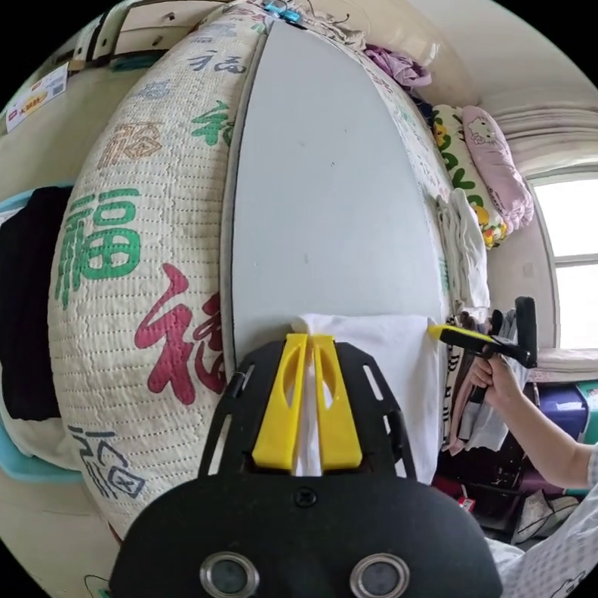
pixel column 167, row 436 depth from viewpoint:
108 millimetres
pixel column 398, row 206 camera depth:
311 millimetres
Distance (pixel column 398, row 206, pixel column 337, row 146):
136 millimetres
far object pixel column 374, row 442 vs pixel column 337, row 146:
pixel column 337, row 146
